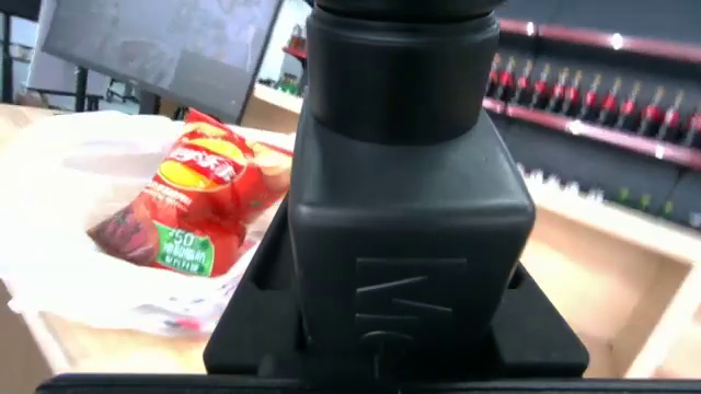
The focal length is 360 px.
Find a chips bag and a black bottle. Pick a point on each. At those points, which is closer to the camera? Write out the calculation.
Chips bag: at (176, 231), depth: about 28.7 cm
Black bottle: at (412, 215), depth: about 5.4 cm
Comparison: 5.4 < 28.7
Closer: black bottle
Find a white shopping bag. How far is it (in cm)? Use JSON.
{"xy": [81, 160], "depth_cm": 33.5}
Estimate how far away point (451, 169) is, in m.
0.059
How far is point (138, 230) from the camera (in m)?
0.290
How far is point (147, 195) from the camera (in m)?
0.295
